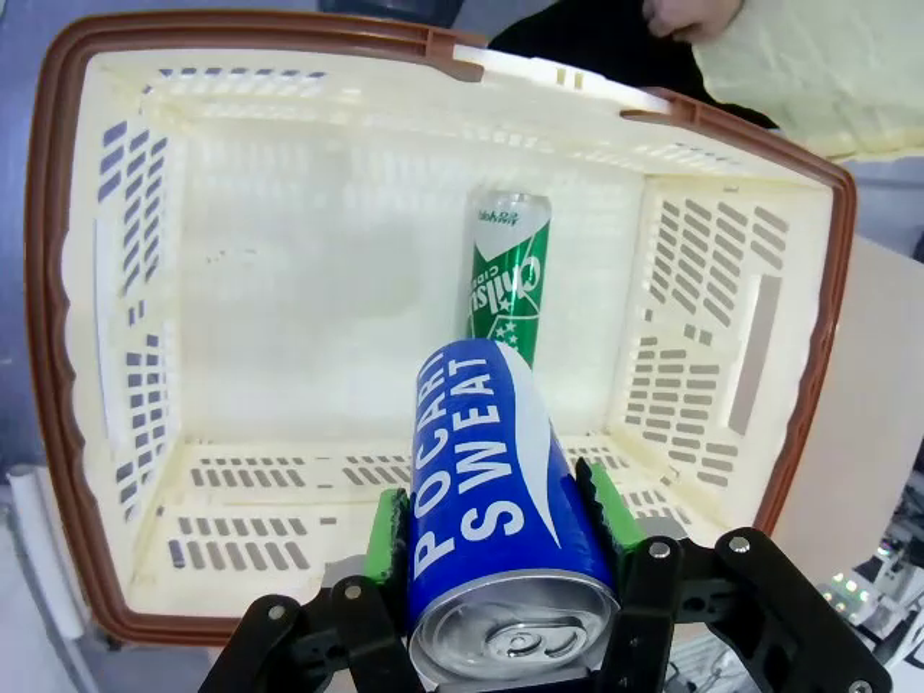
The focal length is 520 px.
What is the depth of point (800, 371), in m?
0.266
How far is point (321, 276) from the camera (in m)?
0.360
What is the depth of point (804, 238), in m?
0.260
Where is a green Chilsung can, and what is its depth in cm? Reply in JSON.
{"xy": [508, 273], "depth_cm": 34.8}
